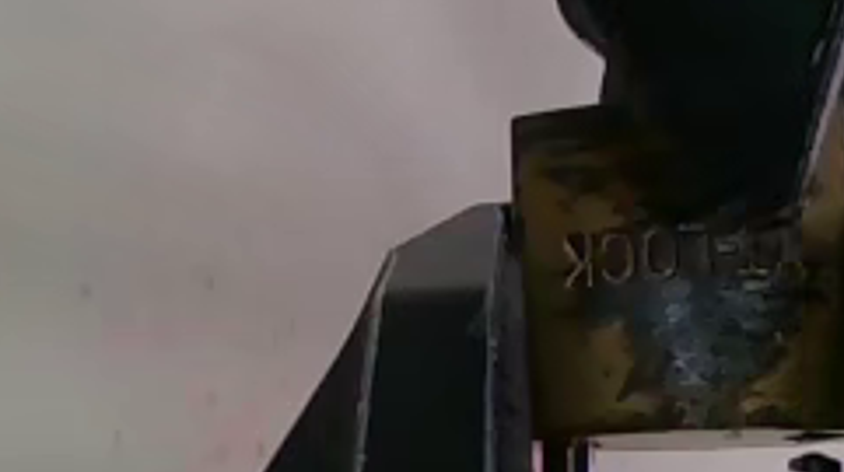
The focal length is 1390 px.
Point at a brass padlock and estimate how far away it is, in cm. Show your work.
Location: (674, 326)
Edge pixels: (527, 274), (842, 274)
Span in the image = 842 − 527 = 315 px
Physical span ≈ 2.1 cm
Depth = focal length × physical span / span in the image = 1390 × 2.1 / 315 = 9.3 cm
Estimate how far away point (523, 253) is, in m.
0.093
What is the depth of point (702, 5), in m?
0.085
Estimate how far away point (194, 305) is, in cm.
16.5
